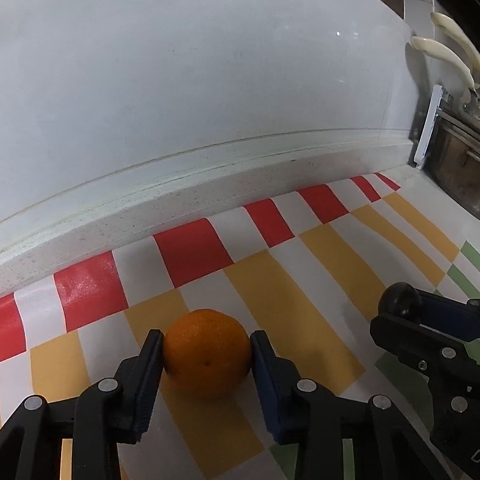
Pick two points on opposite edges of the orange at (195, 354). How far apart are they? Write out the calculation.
True size ≈ 3.7 cm
Opposite edges: (163, 357), (251, 350)
Size in the image = √((251 - 163)² + (357 - 350)²) = 88 px
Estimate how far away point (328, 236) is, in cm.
19.3
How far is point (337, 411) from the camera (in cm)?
6.1
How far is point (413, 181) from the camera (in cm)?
27.9
